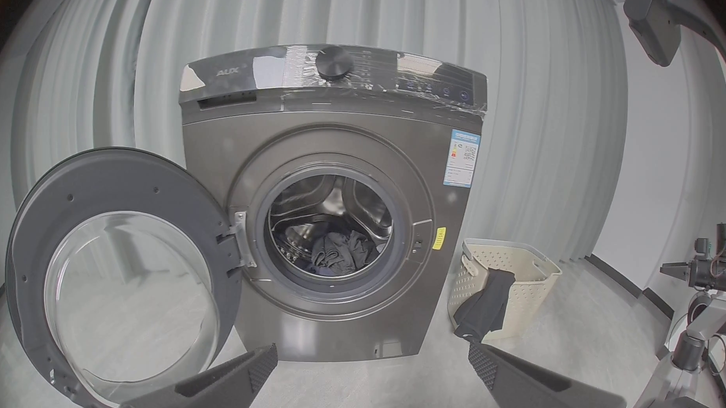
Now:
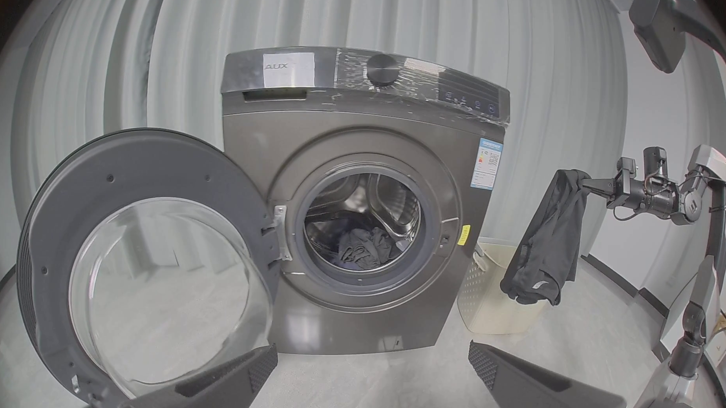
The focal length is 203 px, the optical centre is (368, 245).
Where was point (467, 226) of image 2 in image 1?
[442, 229]
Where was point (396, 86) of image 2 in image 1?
[350, 79]
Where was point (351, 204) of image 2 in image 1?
[331, 207]
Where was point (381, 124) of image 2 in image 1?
[335, 121]
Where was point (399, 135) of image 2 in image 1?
[356, 132]
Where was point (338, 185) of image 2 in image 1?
[312, 188]
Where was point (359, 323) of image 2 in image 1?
[333, 330]
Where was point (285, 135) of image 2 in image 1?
[239, 140]
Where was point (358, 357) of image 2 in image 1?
[337, 364]
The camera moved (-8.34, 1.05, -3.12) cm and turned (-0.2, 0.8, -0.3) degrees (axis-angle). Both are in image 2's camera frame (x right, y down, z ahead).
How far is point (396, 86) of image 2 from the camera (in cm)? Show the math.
Same point in image 1: (350, 79)
Lens distortion: too large to triangulate
Depth ≈ 30.4 cm
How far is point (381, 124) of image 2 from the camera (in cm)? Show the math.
Same point in image 1: (335, 121)
Lens distortion: too large to triangulate
Depth ≈ 34.1 cm
